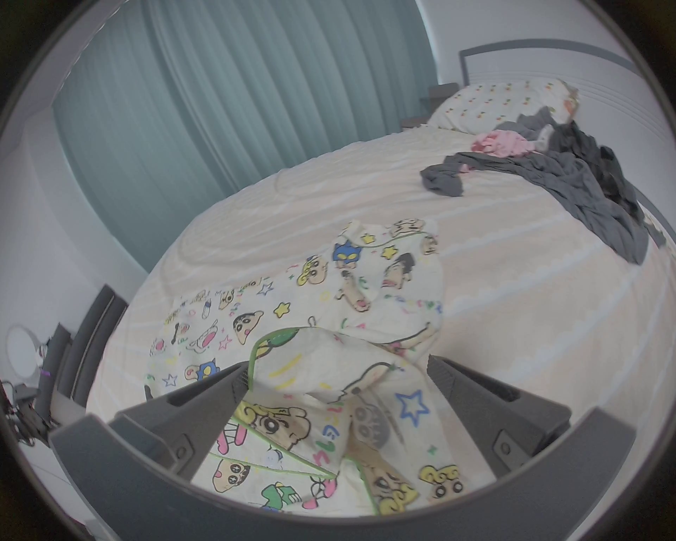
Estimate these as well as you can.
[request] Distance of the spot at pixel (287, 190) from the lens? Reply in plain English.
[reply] The camera sees the spot at pixel (287, 190) at a depth of 59.5 cm.
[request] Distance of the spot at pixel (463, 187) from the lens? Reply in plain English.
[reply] The camera sees the spot at pixel (463, 187) at a depth of 28.9 cm.
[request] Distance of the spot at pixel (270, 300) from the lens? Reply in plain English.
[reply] The camera sees the spot at pixel (270, 300) at a depth of 24.1 cm.
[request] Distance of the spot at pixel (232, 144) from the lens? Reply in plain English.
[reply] The camera sees the spot at pixel (232, 144) at a depth of 100.6 cm.
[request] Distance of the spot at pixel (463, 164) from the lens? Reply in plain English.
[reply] The camera sees the spot at pixel (463, 164) at a depth of 32.4 cm.
